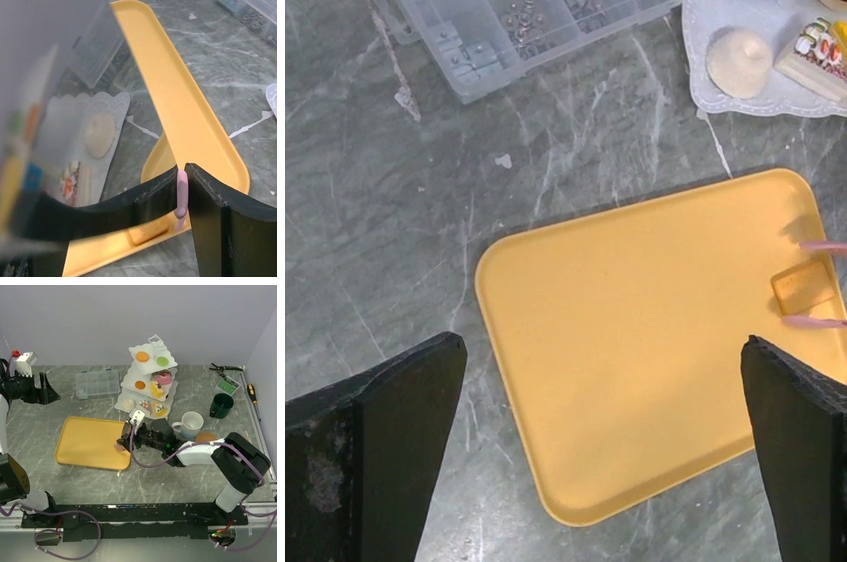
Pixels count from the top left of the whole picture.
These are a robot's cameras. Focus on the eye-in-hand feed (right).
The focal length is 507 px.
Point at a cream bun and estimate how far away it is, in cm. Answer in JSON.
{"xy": [741, 61], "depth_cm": 41.8}
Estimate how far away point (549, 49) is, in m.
0.360
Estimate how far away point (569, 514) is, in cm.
37.9
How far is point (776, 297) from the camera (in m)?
0.452
